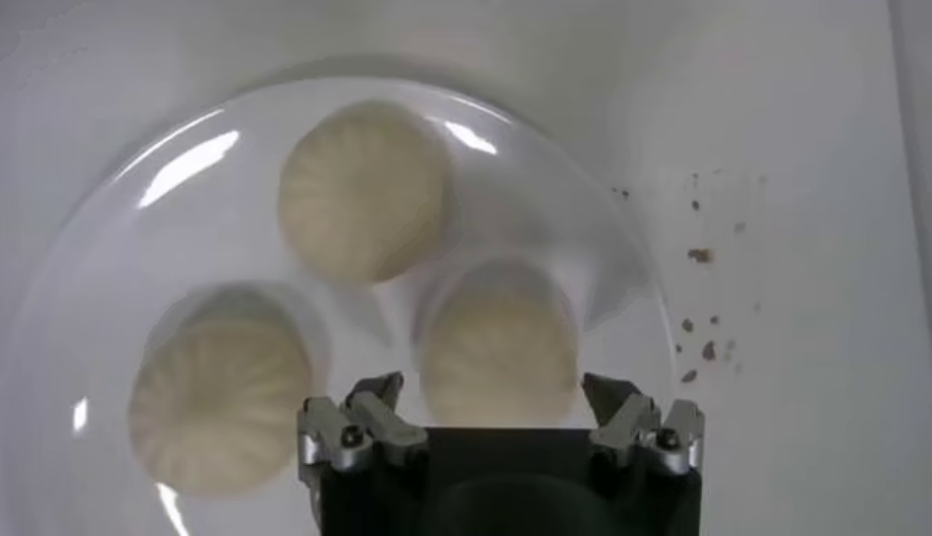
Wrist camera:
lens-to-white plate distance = 21.4 cm
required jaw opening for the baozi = 8.6 cm
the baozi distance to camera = 21.9 cm
